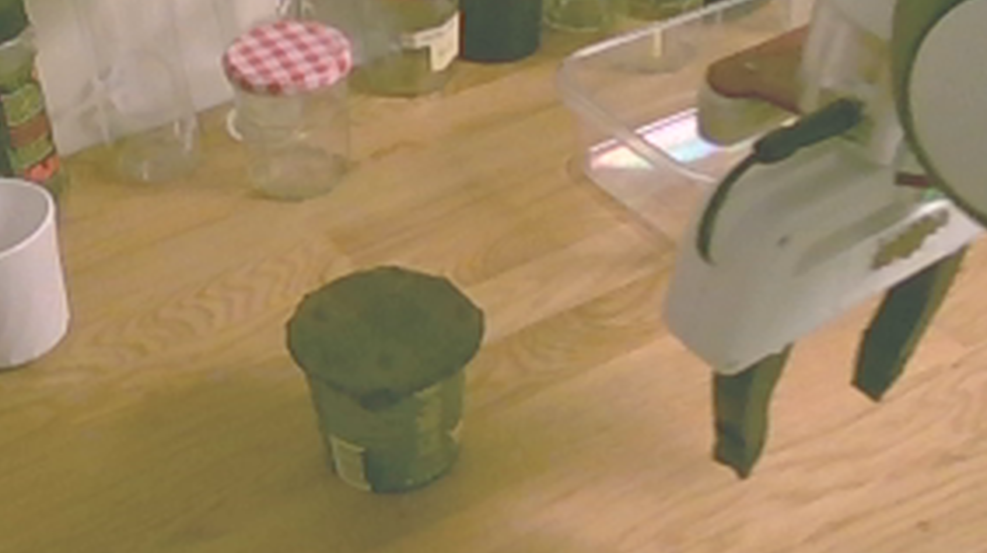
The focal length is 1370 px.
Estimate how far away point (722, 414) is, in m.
0.58
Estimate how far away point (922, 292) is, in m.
0.58
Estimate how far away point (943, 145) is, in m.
0.35
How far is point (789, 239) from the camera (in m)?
0.47
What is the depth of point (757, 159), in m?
0.46
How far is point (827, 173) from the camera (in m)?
0.47
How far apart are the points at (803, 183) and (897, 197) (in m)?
0.06
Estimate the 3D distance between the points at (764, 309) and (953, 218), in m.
0.10
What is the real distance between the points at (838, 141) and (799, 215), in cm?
3.4
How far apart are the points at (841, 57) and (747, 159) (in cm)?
5.0
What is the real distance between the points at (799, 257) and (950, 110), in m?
0.15
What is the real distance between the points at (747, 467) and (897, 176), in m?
0.15
